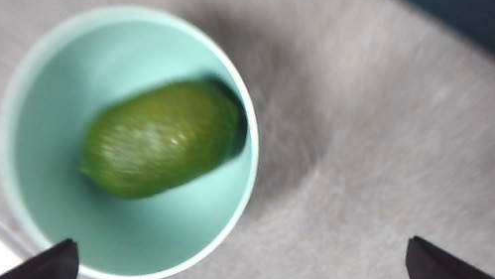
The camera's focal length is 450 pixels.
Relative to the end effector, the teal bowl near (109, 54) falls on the left.
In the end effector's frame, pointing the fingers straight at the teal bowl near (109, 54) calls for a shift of 6.8 cm left and 3.3 cm up.
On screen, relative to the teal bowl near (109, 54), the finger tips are lower.
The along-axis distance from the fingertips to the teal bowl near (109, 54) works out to 12.5 cm.
